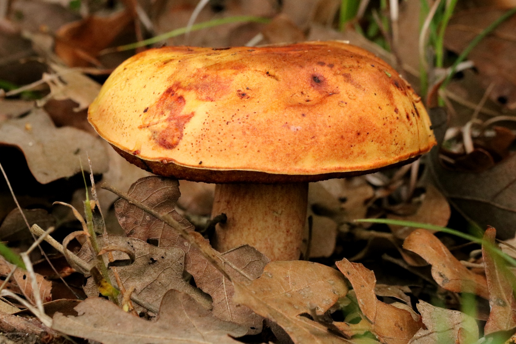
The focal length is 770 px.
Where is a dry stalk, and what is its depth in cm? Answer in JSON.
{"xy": [179, 229], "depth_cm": 20.6}
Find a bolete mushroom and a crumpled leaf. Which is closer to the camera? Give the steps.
Bolete mushroom: pixel (260, 127), depth: about 21.1 cm
Crumpled leaf: pixel (193, 257), depth: about 23.6 cm
Depths: 21.1 < 23.6
Closer: bolete mushroom
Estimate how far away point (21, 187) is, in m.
0.291
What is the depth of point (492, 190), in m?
0.292
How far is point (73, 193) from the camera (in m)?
0.292
